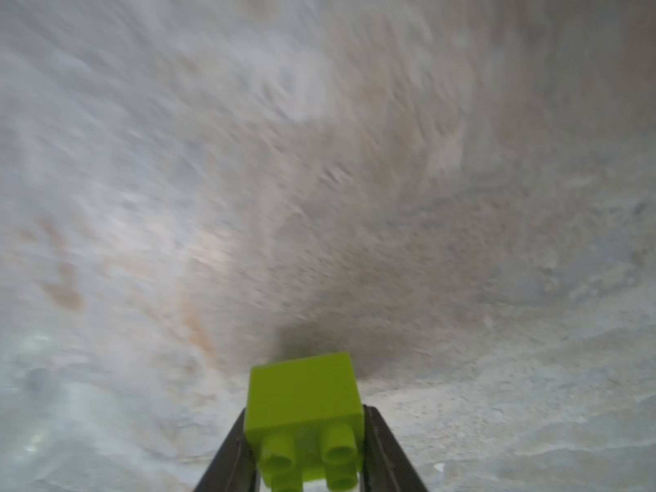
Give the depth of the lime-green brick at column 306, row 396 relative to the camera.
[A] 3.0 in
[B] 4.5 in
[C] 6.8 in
A

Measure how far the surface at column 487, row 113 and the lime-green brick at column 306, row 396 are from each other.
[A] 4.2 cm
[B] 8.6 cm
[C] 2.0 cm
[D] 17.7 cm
B

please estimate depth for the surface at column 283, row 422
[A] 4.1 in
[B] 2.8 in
B

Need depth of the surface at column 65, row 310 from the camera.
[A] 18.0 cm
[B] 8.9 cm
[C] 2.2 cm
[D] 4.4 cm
B

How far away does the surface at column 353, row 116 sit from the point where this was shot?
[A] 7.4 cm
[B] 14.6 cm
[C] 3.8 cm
A

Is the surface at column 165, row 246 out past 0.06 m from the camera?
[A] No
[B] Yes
B

